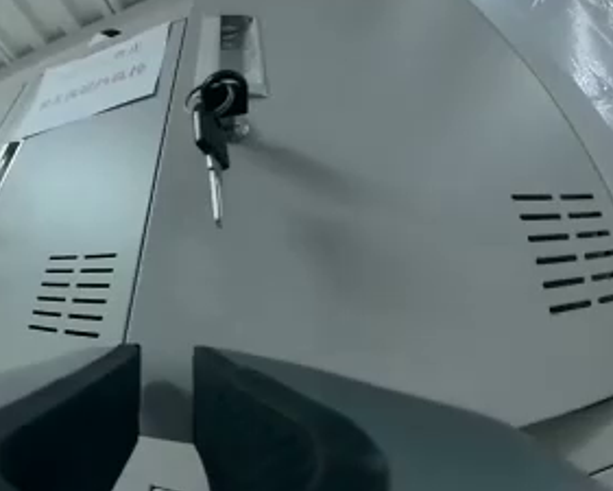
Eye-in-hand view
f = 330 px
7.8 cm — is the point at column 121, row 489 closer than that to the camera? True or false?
False

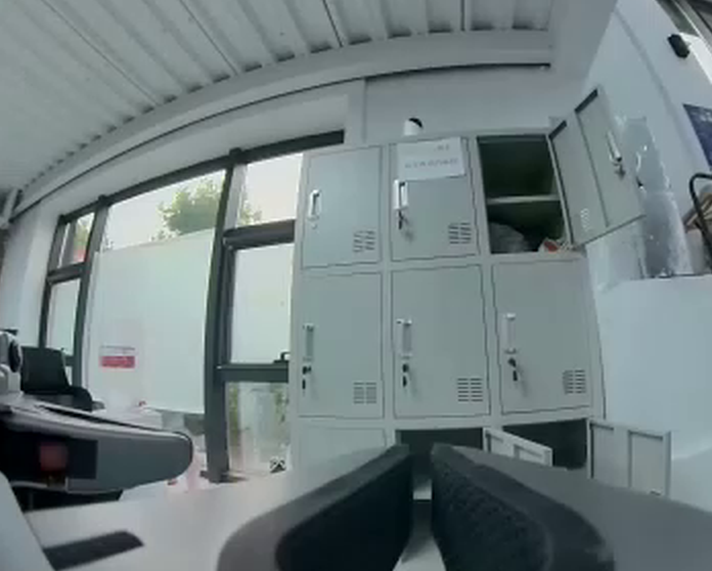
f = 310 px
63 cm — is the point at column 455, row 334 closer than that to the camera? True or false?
False

